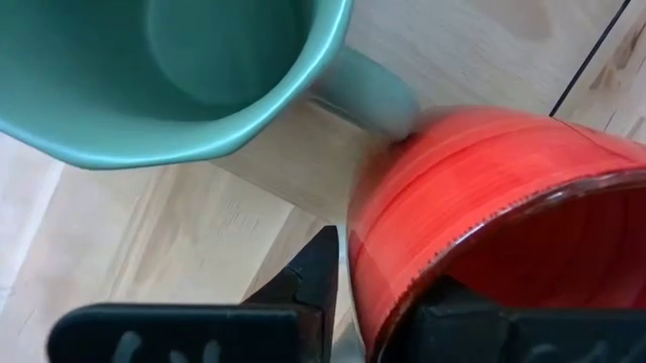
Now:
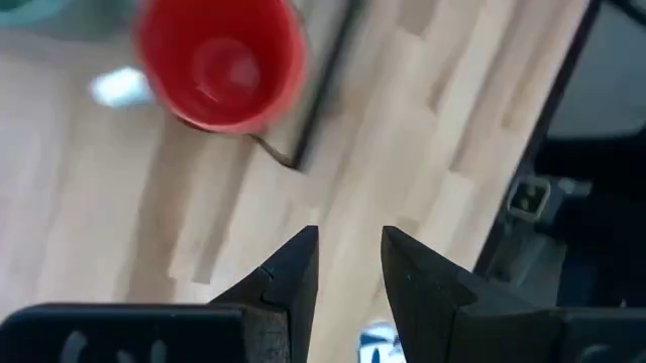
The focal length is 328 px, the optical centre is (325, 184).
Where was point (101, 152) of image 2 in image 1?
[192, 241]
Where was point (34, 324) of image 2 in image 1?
on the gripper
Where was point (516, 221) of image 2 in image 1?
out of view
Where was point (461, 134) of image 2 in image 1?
out of view
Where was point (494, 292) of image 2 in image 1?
on the gripper
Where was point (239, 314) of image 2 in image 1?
on the gripper
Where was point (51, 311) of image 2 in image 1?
on the gripper
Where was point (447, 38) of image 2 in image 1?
out of view
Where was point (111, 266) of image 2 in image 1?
out of view
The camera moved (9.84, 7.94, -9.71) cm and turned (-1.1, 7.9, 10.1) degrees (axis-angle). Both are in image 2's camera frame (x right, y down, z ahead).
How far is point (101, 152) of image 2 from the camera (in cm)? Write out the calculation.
Same point in image 1: (192, 241)
Lens distortion: small
Corrected for the turn = (192, 241) rotated by (1.1, -7.9, -10.1) degrees = (149, 266)
Shift in y = 266 - 152 = 114 px
Pixels from centre = 266 - 184 = 82 px
Depth = (focal length * move down - pixels from centre * move ahead) / shift = (328 * 7.94 - 82 * (-9.71)) / 114 = (2604.32 - (-796.22)) / 114 = 3400.54 / 114 = 29.8 cm
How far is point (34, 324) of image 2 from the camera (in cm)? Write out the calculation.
Same point in image 1: it moves with the camera, so can't triangulate
Depth ~ 3.5 cm
